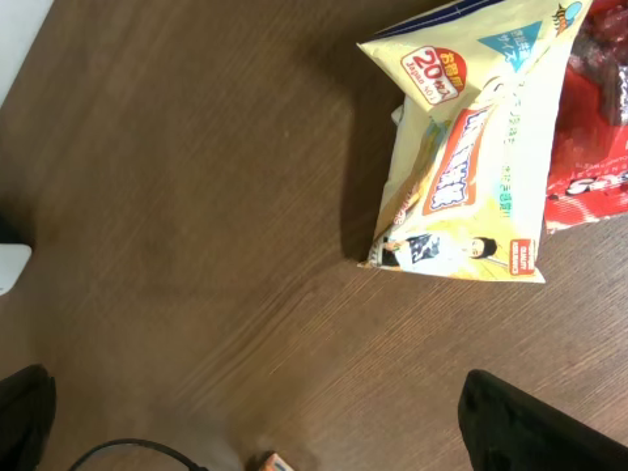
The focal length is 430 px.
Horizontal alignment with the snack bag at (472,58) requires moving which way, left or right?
right
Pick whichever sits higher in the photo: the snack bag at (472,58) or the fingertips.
the snack bag at (472,58)
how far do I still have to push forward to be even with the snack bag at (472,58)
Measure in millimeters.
190 millimeters
